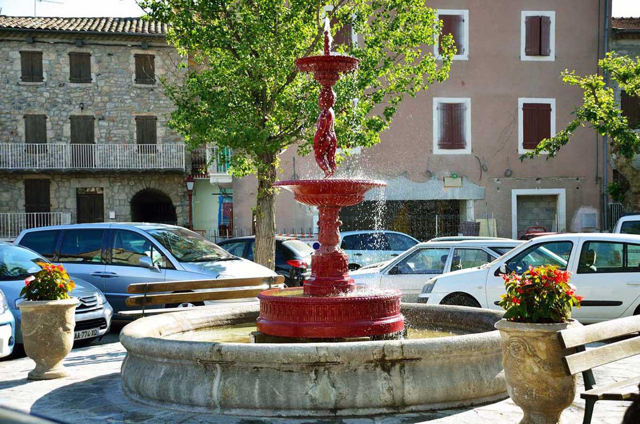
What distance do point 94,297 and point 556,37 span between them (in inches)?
801

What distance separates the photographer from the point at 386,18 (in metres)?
16.9

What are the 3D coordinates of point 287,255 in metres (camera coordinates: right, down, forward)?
(-0.74, 0.99, 16.50)

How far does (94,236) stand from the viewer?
12227 mm

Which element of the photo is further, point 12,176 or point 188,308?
point 12,176

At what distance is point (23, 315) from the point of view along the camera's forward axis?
24.9 ft

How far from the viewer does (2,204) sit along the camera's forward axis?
103ft

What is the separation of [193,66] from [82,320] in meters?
23.1

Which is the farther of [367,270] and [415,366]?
[367,270]

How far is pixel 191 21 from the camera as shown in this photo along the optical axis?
15594 millimetres

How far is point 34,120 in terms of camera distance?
31.5 m

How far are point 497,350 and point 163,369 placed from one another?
2.96 metres

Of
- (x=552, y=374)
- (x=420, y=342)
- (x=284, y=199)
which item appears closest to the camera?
(x=552, y=374)

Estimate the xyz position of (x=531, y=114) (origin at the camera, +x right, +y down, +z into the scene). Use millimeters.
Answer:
(7336, -3368, 25094)

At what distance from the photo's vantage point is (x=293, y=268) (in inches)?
641

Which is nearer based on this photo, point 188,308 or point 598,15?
point 188,308

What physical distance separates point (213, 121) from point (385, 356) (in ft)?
33.9

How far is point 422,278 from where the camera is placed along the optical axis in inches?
501

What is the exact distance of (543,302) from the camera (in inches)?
204

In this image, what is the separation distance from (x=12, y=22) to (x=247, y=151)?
21.3 metres

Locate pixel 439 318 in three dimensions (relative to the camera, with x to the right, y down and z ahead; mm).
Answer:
(1501, 1331, 9070)

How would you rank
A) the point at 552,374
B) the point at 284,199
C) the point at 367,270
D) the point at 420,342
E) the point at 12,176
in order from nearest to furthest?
1. the point at 552,374
2. the point at 420,342
3. the point at 367,270
4. the point at 284,199
5. the point at 12,176

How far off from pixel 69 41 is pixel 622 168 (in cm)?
2329
